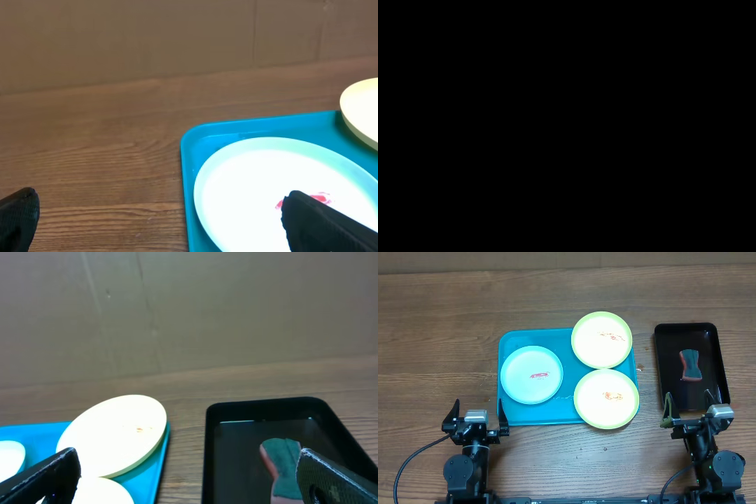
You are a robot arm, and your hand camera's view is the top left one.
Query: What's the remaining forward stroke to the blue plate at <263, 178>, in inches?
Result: 6.6in
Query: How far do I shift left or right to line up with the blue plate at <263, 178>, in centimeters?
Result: 12.2cm to the right
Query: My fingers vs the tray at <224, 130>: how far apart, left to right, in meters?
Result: 0.096m to the right
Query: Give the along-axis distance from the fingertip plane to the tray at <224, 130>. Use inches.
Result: 10.4in
